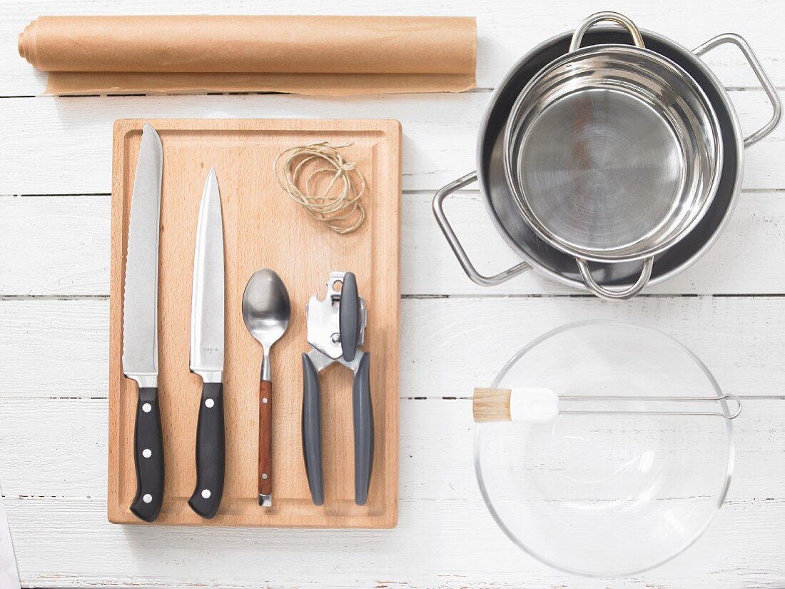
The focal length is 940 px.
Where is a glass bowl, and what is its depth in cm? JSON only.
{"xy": [606, 455], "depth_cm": 76.6}
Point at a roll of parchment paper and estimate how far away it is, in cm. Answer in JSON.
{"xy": [254, 53], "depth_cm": 77.5}
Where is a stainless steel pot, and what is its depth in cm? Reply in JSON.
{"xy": [612, 151], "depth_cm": 76.8}
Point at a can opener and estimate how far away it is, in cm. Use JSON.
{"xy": [345, 350], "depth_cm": 73.1}
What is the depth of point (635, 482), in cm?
76.8
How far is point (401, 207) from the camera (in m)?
0.793
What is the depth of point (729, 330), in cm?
79.8
